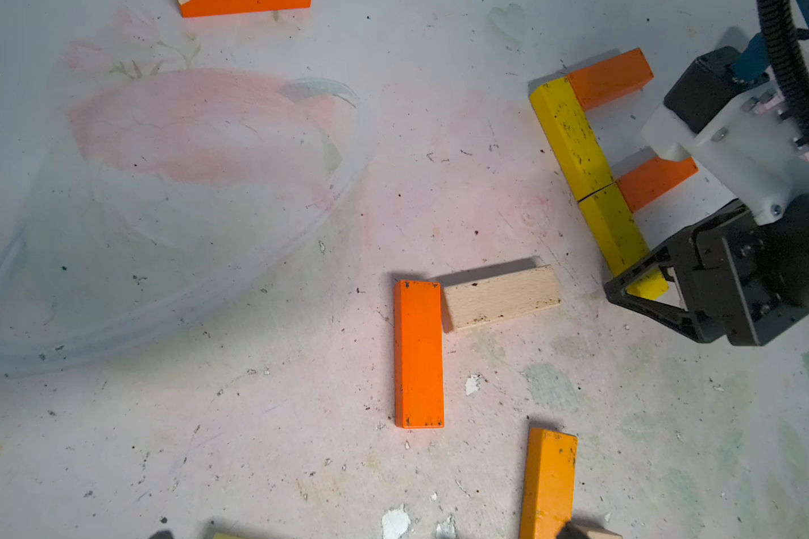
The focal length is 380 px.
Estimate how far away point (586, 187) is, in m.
0.293
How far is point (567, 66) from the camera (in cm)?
32.4
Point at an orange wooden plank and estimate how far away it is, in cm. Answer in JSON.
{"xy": [553, 447], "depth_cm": 25.6}
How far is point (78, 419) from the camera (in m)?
0.209
